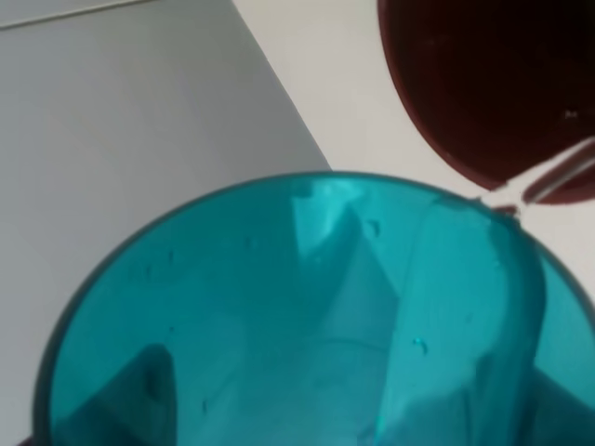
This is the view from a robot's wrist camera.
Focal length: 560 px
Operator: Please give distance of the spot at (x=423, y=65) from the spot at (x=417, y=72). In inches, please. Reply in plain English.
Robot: Between the spot at (x=423, y=65) and the spot at (x=417, y=72), the distance is 0.1 inches.
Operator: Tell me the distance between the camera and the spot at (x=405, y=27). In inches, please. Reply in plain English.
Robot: The spot at (x=405, y=27) lies at roughly 5.7 inches from the camera.
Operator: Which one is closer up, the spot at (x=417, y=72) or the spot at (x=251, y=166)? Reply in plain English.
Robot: Of the spot at (x=417, y=72) and the spot at (x=251, y=166), the shallower in depth is the spot at (x=417, y=72).
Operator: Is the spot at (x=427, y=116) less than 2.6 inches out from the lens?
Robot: no
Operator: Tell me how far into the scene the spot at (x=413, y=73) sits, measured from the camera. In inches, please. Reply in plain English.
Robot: The distance between the camera and the spot at (x=413, y=73) comes out to 6.0 inches.
